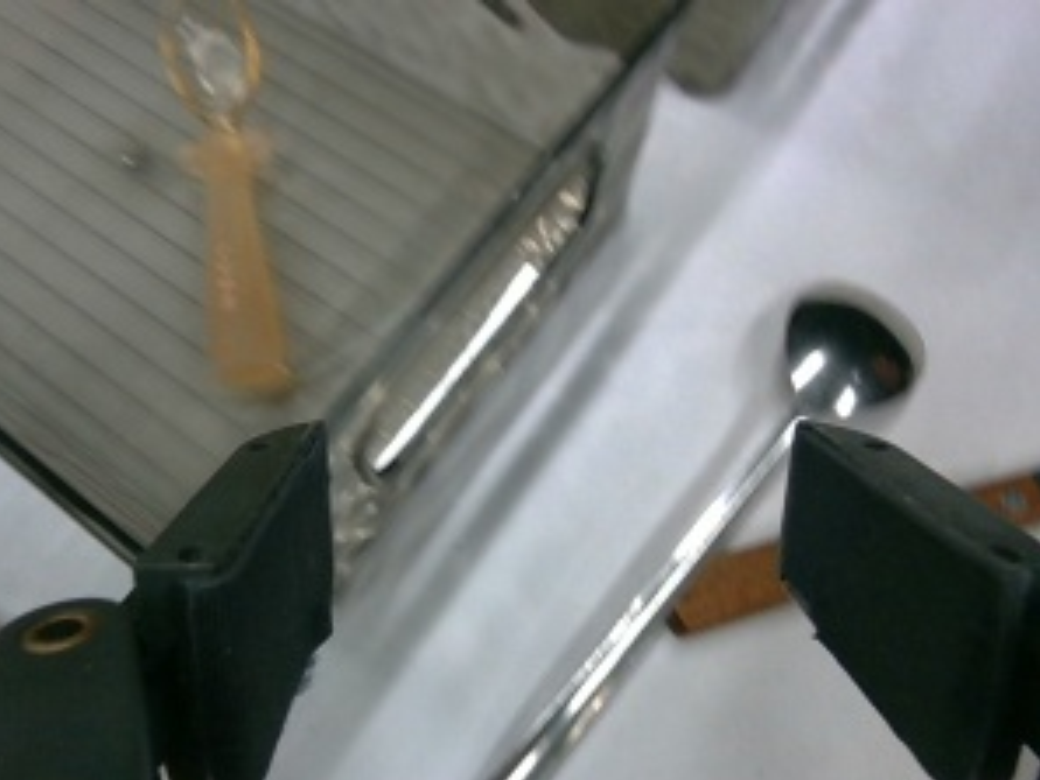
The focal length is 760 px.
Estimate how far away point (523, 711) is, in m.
0.177
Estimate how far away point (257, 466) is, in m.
0.086
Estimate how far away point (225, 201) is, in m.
0.207
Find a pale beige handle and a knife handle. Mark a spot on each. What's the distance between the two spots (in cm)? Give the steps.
Pale beige handle: pixel (246, 330), depth ≈ 18.8 cm
Knife handle: pixel (737, 585), depth ≈ 17.7 cm
Difference across the image ≈ 13.3 cm
Depth difference = 18.8 − 17.7 = 1.1 cm
Total distance = √(difference across the image² + depth difference²) = √(13.3² + 1.1²) = 13.3 cm
